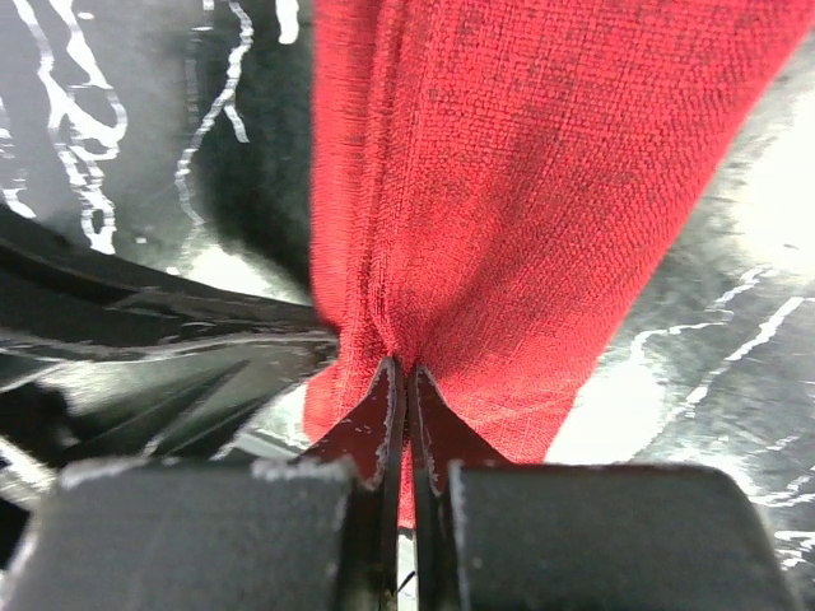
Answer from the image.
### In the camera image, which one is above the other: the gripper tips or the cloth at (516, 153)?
the cloth at (516, 153)

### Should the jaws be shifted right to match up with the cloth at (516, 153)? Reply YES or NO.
YES

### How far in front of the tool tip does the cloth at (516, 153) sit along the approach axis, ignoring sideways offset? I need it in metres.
about 0.019 metres

